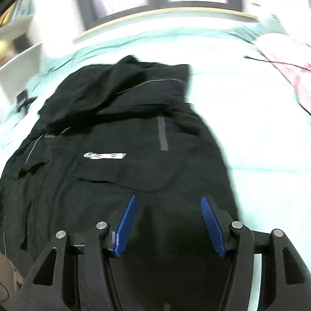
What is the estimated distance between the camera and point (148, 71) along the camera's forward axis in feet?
1.153

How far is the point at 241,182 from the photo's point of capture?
0.191m

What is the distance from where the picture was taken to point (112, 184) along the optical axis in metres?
0.226

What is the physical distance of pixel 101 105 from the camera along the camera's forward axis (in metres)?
0.289

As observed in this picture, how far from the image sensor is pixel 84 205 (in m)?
0.208

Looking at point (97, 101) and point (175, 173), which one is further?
point (97, 101)

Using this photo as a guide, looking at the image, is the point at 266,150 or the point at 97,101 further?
the point at 97,101

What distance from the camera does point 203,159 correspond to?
214 mm

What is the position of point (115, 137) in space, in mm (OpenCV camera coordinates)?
(-80, -35, 280)

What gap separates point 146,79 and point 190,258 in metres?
0.380

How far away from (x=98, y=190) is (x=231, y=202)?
7.97 inches

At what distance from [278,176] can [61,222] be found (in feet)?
1.231

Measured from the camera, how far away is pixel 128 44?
2.531 ft

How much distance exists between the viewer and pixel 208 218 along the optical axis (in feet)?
0.292

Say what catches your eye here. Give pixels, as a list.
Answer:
- jacket [121,143]
- white shelf [16,55]

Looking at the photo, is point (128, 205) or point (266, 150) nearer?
point (128, 205)

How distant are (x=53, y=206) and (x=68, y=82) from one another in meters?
0.326

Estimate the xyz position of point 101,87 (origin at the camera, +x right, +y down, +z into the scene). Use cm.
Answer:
(-13.0, -15.8, 30.3)
